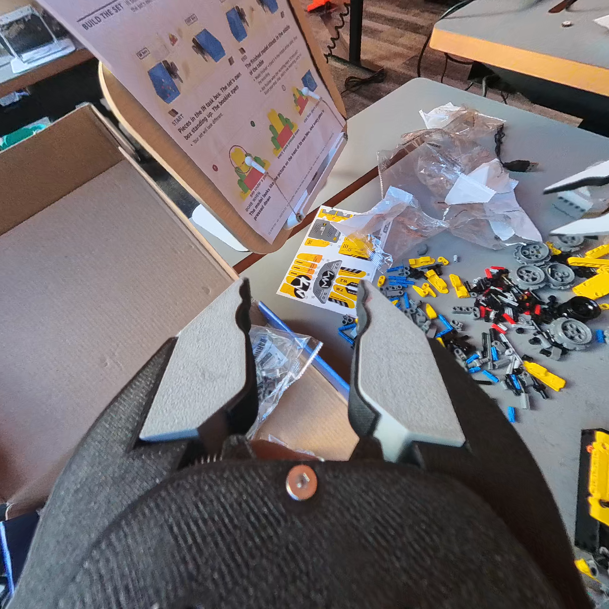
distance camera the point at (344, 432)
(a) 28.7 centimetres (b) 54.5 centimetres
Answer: a
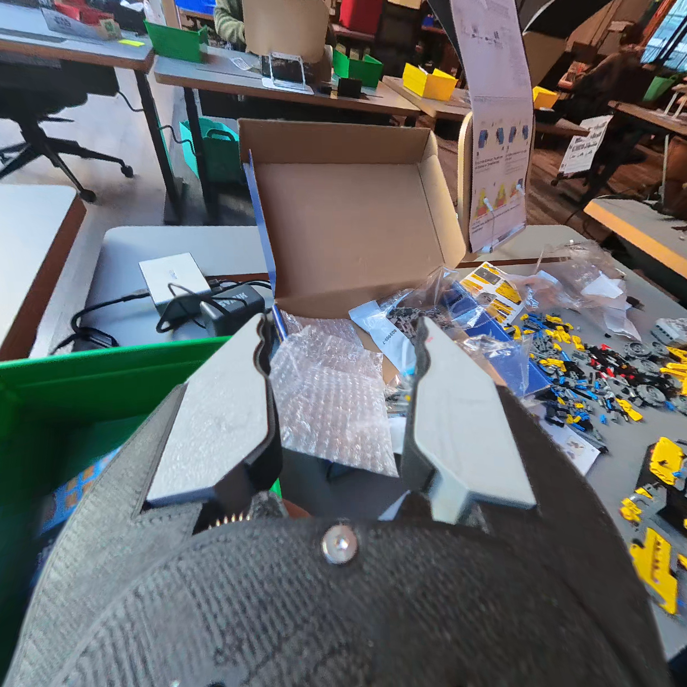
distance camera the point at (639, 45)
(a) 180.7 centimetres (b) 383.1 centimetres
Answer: b
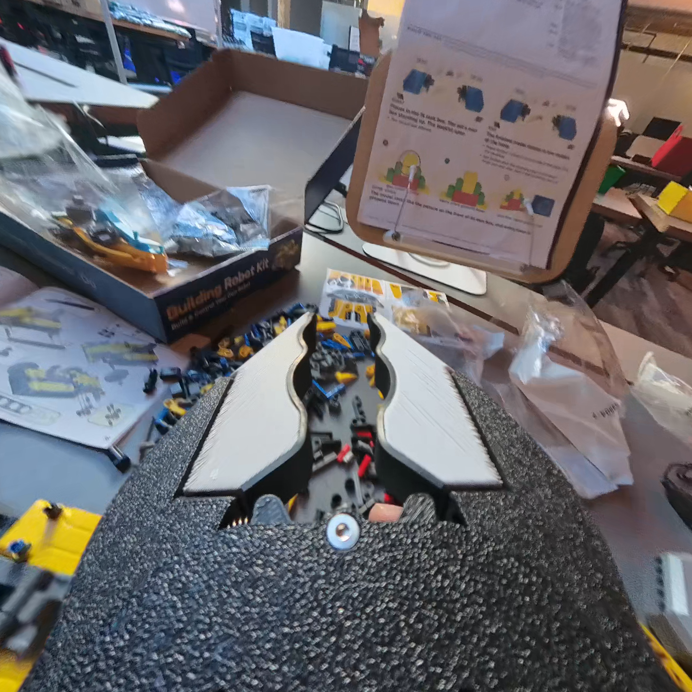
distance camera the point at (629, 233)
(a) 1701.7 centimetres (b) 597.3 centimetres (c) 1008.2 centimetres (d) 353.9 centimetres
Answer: d
